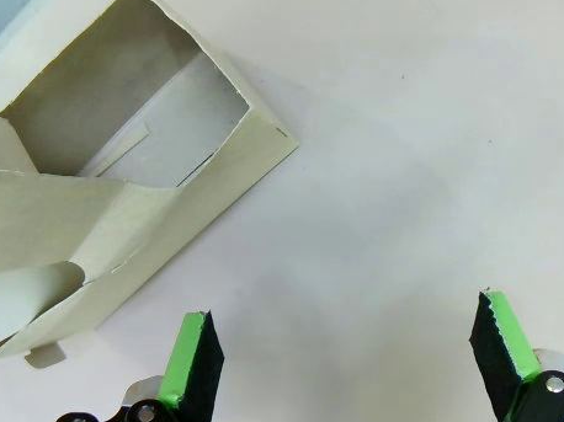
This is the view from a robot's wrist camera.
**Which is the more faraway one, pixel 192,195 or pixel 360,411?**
pixel 360,411

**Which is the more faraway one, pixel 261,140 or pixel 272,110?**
pixel 272,110

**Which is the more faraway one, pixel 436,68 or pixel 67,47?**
pixel 436,68

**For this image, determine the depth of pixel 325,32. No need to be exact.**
0.24 m

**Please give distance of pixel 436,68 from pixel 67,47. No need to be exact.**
0.19 m

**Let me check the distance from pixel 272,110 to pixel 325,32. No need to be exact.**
0.05 m

